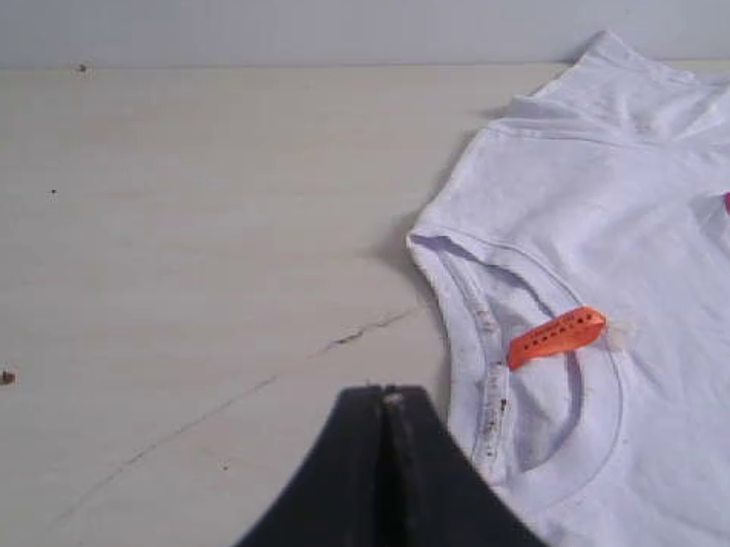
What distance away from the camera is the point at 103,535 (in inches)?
11.80

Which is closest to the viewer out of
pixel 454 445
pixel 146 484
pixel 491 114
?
pixel 454 445

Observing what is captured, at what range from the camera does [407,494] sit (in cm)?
8.6

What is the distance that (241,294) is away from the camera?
0.412 meters

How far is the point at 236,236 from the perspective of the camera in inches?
17.91

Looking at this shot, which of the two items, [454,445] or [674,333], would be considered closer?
[454,445]

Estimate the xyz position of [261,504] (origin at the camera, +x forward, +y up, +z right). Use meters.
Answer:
(0.308, -0.093, -0.041)

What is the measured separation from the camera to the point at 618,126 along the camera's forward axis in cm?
56.8

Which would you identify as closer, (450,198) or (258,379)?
(258,379)

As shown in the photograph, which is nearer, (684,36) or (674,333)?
(674,333)

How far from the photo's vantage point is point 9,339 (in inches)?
15.24

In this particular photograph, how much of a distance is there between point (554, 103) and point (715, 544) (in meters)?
0.381

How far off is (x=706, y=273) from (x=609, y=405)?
122 millimetres

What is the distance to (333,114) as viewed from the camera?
1.920 ft

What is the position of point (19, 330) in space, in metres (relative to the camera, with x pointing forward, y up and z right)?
(0.392, -0.029, -0.176)

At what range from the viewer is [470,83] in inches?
24.72

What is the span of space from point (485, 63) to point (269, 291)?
1.167ft

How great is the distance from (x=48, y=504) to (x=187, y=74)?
0.424 m

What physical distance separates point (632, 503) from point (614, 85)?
1.380 ft

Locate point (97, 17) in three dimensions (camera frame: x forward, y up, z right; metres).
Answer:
(0.625, 0.213, -0.222)

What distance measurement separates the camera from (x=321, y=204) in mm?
483

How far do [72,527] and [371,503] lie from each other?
25.7 cm

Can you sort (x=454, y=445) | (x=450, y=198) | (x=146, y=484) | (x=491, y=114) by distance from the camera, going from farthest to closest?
1. (x=491, y=114)
2. (x=450, y=198)
3. (x=146, y=484)
4. (x=454, y=445)
